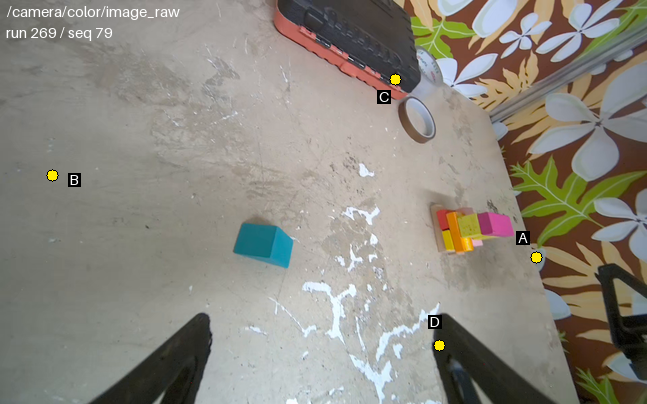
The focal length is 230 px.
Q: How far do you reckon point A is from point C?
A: I get 24.5 in.
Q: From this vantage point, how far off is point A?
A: Maybe 24.7 in.
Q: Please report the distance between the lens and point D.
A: Depth: 3.6 in.
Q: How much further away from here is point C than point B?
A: Approximately 8.8 in.
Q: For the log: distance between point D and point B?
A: approx 10.7 in
